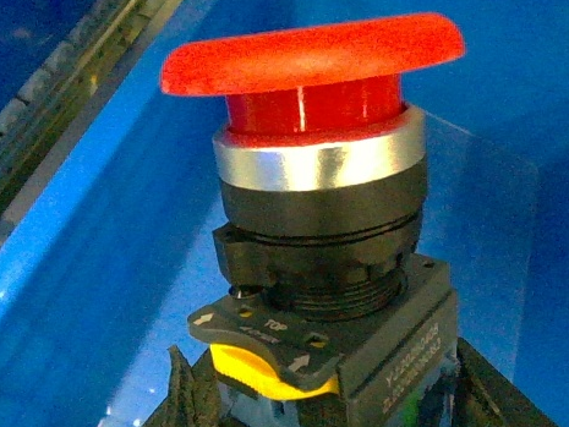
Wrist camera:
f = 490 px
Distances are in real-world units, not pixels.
The distance from the spot at pixel [410, 51] to the spot at pixel [251, 375] is 50 millimetres.
In this photo, of the spot at pixel [357, 54] and the spot at pixel [125, 373], the more distant one is the spot at pixel [125, 373].
From the spot at pixel [271, 236] to the spot at pixel [357, 54] it is 28 millimetres.
Of the spot at pixel [251, 375] and the spot at pixel [34, 376], the one farther from the camera is the spot at pixel [34, 376].
From the look of it, the spot at pixel [271, 236] is 73 millimetres from the camera.
